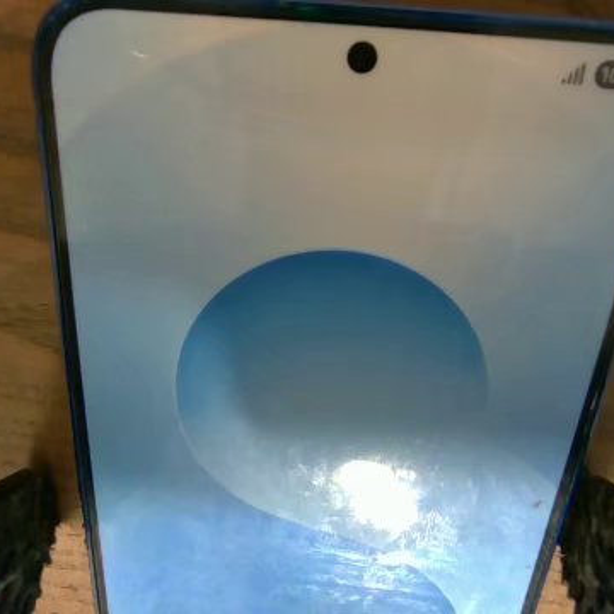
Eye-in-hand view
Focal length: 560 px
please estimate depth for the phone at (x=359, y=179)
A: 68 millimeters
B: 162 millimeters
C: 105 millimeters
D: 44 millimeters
A: 68 millimeters
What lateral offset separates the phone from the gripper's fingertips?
right by 7 millimeters
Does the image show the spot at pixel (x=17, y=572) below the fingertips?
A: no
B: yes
B: yes
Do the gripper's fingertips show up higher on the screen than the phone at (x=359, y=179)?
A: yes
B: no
B: no
